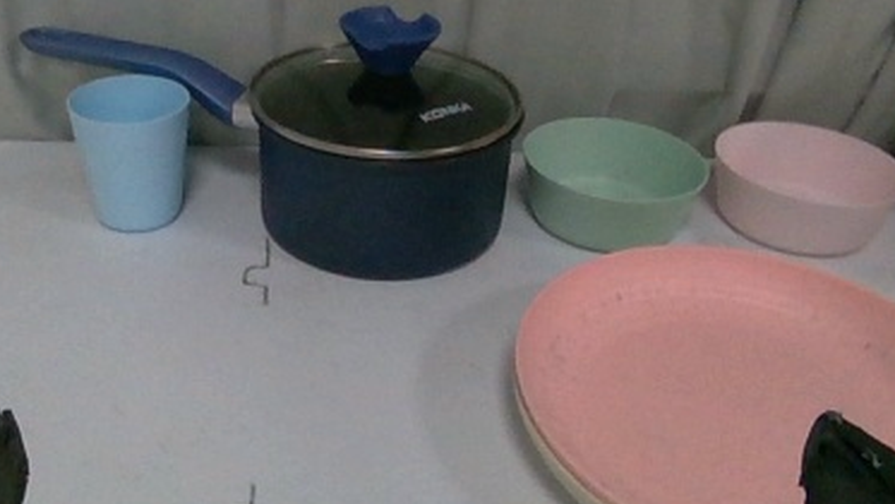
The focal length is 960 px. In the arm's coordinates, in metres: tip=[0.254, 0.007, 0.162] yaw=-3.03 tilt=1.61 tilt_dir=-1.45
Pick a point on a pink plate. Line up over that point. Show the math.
Pink plate: at (677, 370)
Going straight down, the gripper lands: below the image
Error right in the image ~ 0.192 m
Error up in the image ~ 0.323 m
Image right, in the arm's axes = (cos(yaw), sin(yaw)) = (cos(-3.03), sin(-3.03)) = (-0.994, -0.111)
Image up, in the arm's axes = (-sin(yaw), cos(yaw)) = (0.111, -0.994)
Move = error right * image right + error up * image up = 0.192 * (-0.994, -0.111) + 0.323 * (0.111, -0.994) = (-0.155, -0.342) m
Goal = tip + move = (0.254, 0.007) + (-0.155, -0.342) = (0.099, -0.335) m
Distance to move = sqrt((-0.155)**2 + (-0.342)**2) = 0.375 m
Lined up before moving (within 0.02 m)? 0.375 >= 0.02, so no
